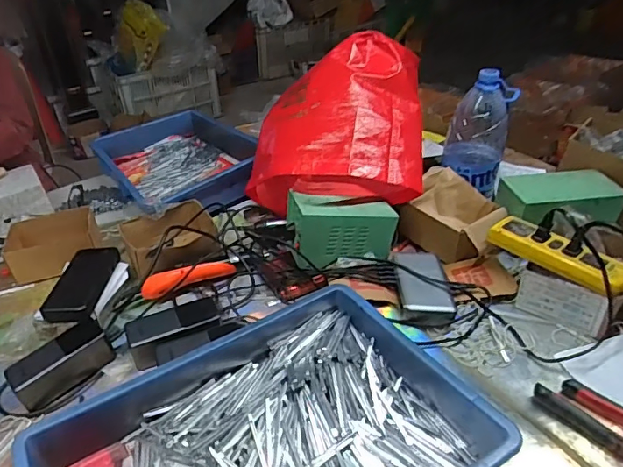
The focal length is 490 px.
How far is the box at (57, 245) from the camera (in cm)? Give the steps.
Edges: (3, 259), (99, 230)
Actual size: about 18.5 cm
Size in the image = sqrt((99 - 3)^2 + (259 - 230)^2) = 100 px
Depth = focal length * actual size / size in the image = 490 * 18.5 / 100 = 90.7 cm
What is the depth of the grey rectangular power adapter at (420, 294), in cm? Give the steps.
Edges: (424, 252), (424, 327)
Actual size: about 11.3 cm
Size in the image = 327 - 252 = 75 px
Depth = focal length * actual size / size in the image = 490 * 11.3 / 75 = 73.8 cm
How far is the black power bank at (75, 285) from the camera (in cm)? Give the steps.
Edges: (107, 247), (58, 322)
Actual size: about 14.2 cm
Size in the image = sqrt((107 - 58)^2 + (322 - 247)^2) = 90 px
Depth = focal length * actual size / size in the image = 490 * 14.2 / 90 = 77.3 cm
